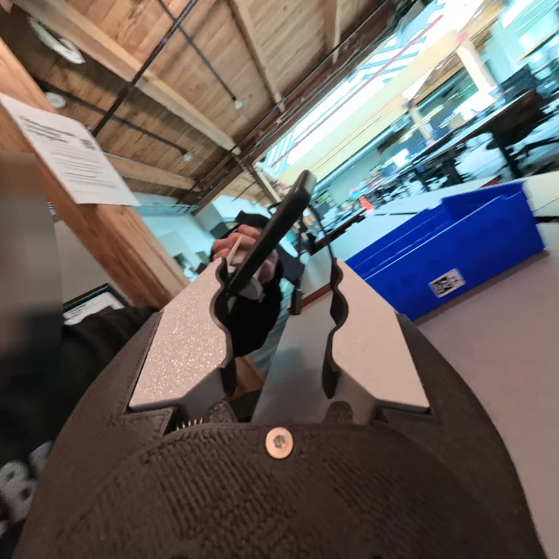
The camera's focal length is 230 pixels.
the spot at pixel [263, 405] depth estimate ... 0.444 metres
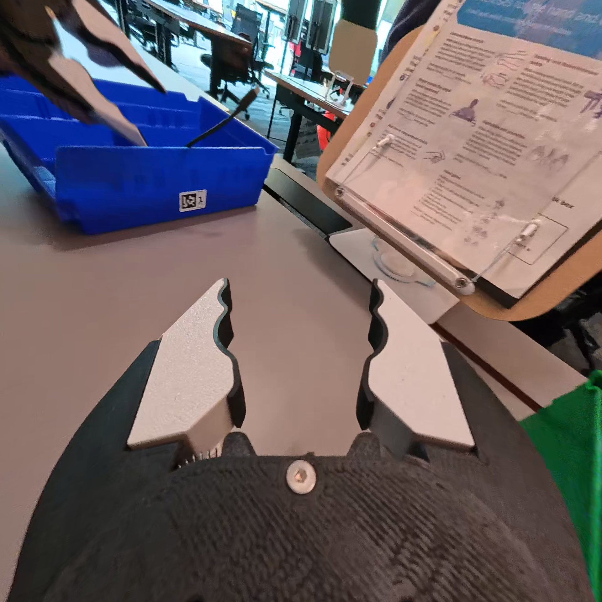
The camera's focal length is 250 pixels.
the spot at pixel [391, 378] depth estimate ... 0.074 metres
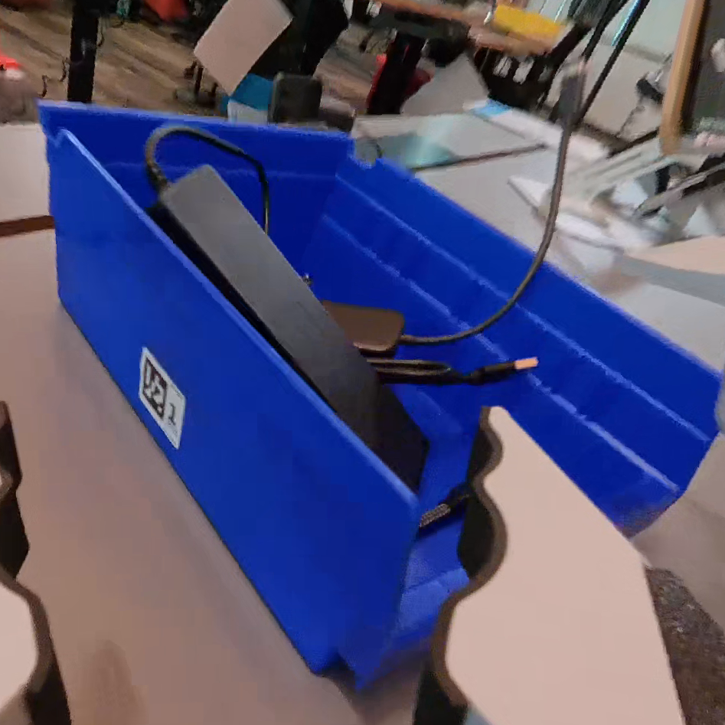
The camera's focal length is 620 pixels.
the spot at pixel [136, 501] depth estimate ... 0.248 metres
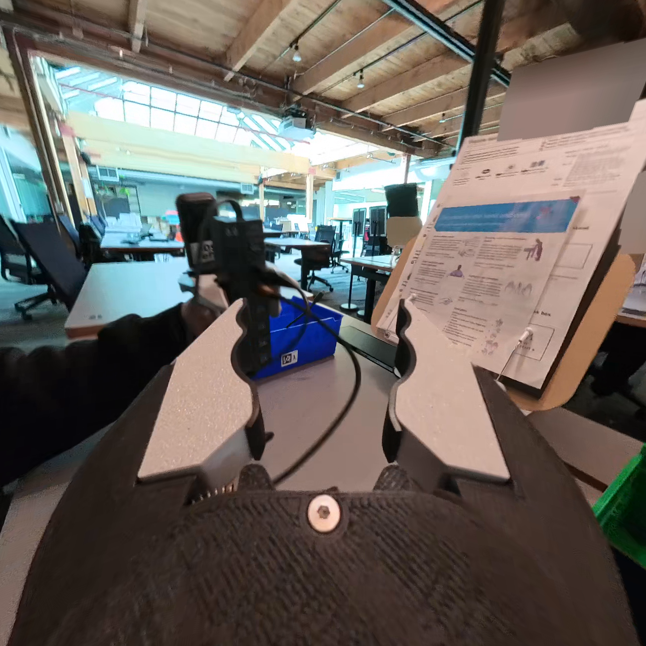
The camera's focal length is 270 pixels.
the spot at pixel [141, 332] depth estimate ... 0.339 metres
